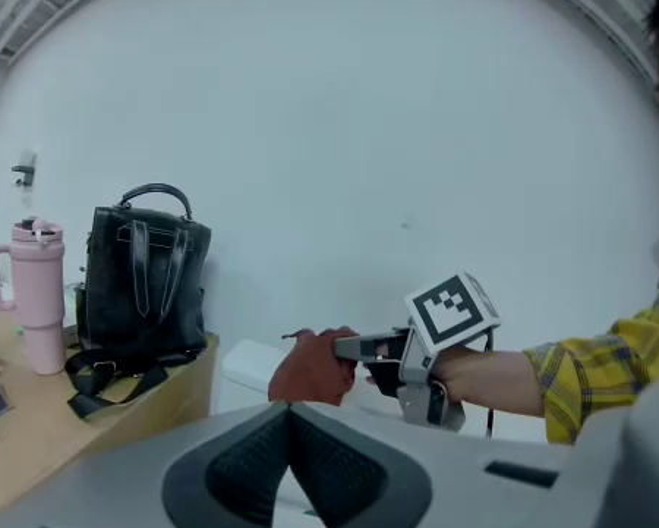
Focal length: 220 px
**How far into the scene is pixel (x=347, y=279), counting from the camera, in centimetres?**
Approximately 52.8cm

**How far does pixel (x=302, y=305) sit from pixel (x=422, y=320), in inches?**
Approximately 14.1in

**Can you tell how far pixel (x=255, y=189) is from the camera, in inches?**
Approximately 20.7in

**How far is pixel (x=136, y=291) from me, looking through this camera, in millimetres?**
Approximately 279mm

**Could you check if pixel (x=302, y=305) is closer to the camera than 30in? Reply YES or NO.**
YES

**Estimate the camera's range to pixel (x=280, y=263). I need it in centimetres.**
Approximately 52.8cm

